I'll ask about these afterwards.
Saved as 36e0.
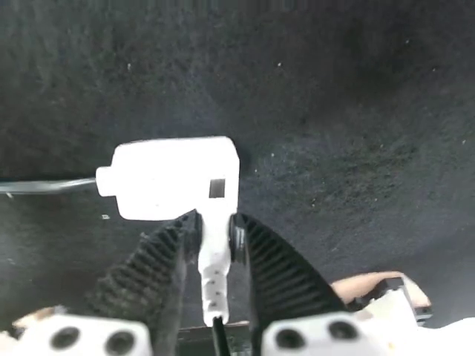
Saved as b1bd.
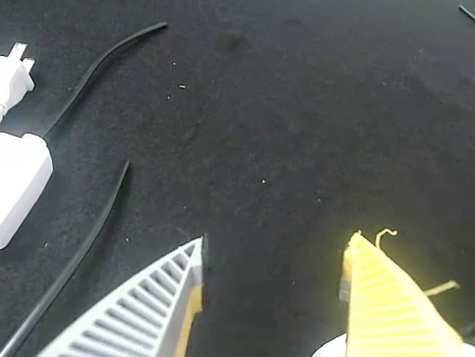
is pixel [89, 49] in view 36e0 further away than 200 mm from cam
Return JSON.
{"estimate": false}

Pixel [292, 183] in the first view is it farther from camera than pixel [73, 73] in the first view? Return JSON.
{"estimate": true}

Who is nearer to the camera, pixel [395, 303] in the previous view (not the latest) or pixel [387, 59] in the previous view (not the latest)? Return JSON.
{"estimate": "pixel [387, 59] in the previous view (not the latest)"}

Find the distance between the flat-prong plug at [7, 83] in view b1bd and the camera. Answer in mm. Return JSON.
{"estimate_mm": 233}

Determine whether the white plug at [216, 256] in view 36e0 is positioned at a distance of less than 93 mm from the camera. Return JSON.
{"estimate": false}

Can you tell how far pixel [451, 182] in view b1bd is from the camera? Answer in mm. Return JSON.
{"estimate_mm": 270}

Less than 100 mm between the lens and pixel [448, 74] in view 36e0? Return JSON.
{"estimate": false}

